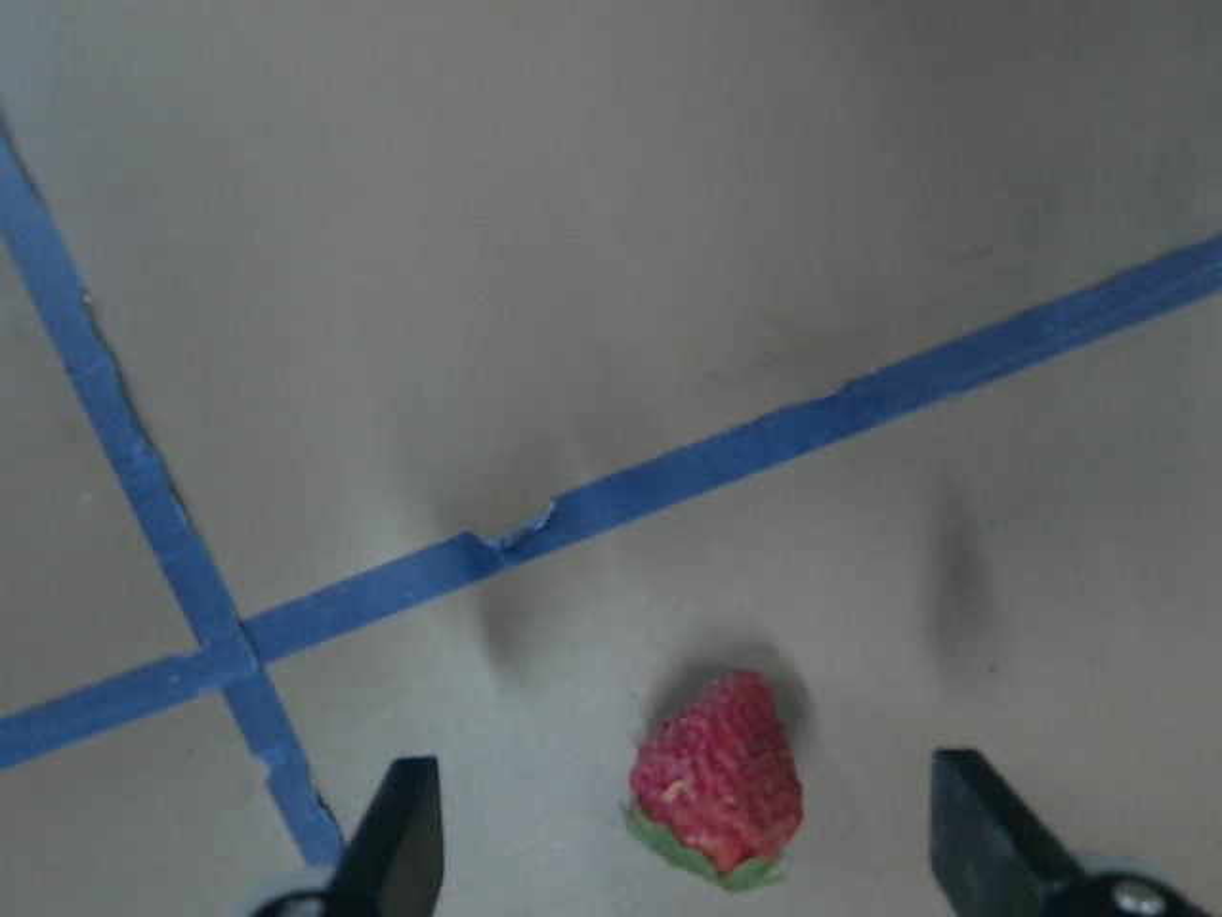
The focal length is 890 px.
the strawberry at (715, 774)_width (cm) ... 3.0
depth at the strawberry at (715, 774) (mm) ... 154
